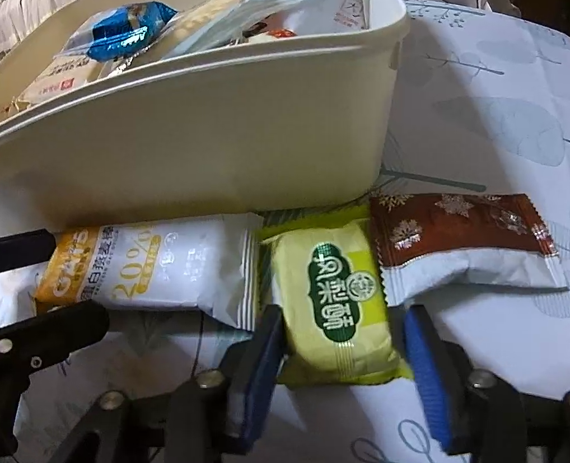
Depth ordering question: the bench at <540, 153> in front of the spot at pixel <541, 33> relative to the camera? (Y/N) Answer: Y
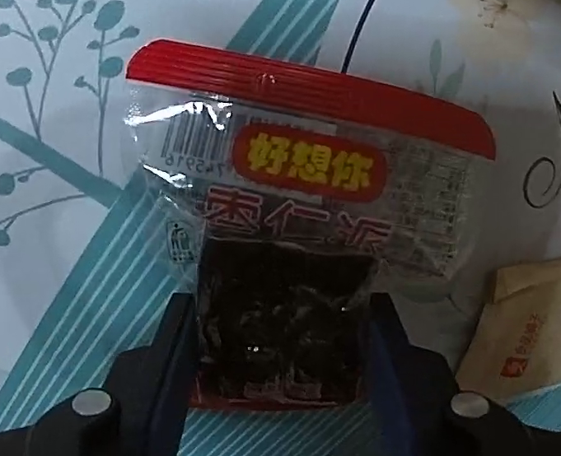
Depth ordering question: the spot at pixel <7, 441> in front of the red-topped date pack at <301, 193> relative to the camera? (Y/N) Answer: Y
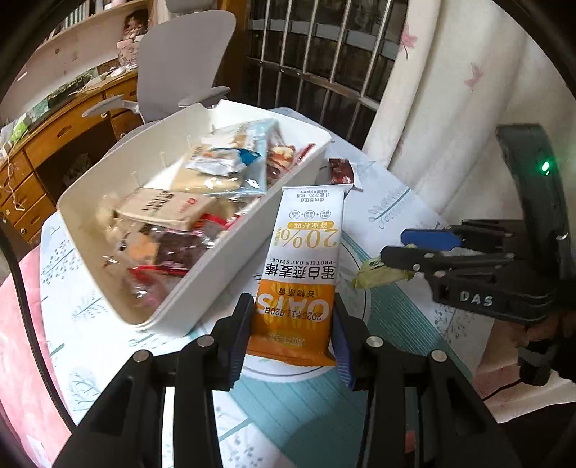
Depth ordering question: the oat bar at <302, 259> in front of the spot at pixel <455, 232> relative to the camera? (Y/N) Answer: Y
